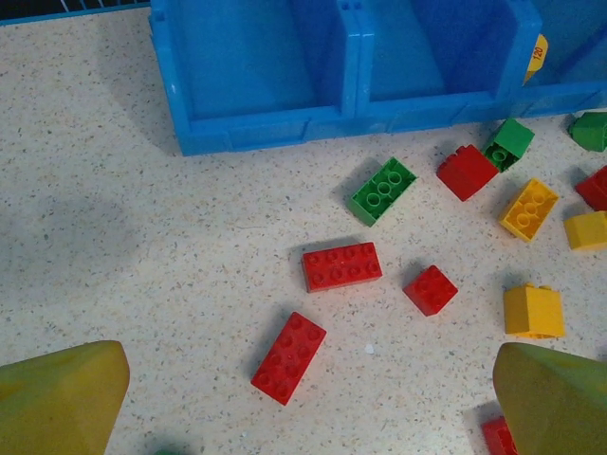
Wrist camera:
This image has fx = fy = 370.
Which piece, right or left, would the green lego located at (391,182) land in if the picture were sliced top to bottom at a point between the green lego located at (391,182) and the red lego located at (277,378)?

right

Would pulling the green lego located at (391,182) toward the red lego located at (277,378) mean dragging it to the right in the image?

no

